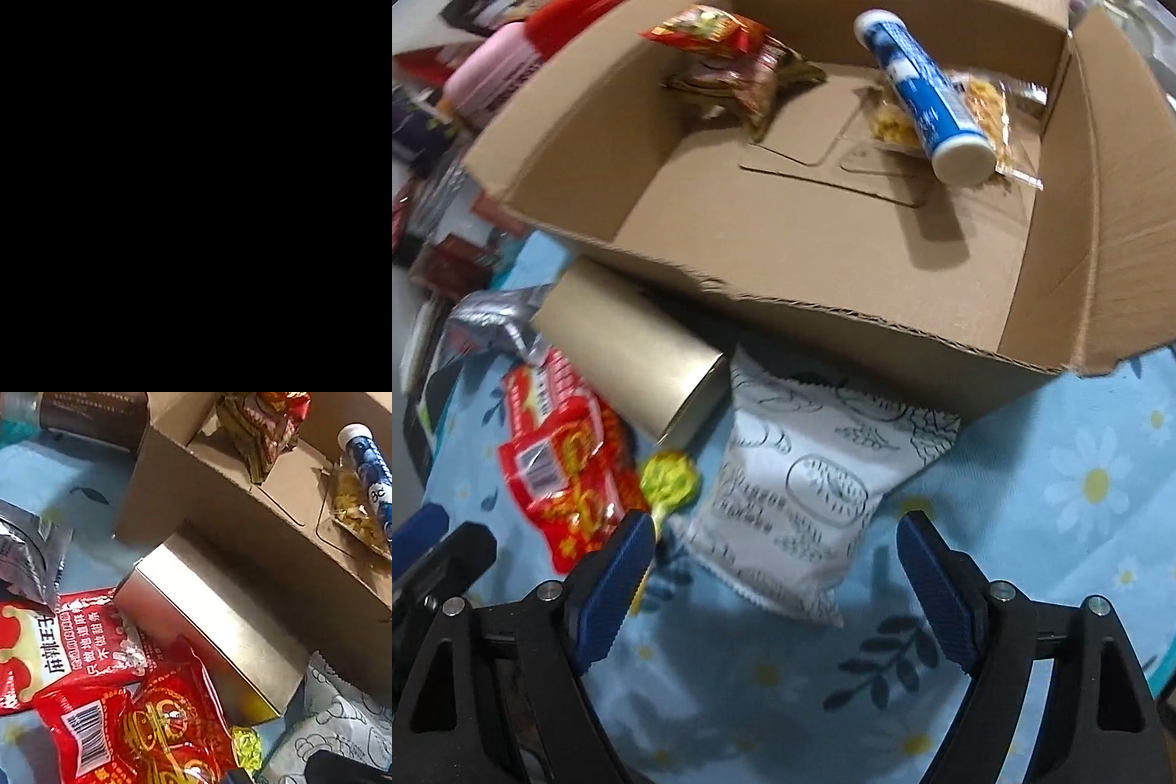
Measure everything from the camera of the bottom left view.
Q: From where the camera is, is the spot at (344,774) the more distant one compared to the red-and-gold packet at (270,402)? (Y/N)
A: N.
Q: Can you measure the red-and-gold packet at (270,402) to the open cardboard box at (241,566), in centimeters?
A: Approximately 14.5 centimeters.
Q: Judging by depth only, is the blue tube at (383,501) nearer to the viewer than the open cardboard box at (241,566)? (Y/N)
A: N.
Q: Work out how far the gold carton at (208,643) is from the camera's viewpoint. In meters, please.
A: Approximately 0.181 meters.
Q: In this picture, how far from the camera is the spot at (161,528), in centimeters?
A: Approximately 21.4 centimeters.
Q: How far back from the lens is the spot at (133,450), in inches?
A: Approximately 10.3 inches.
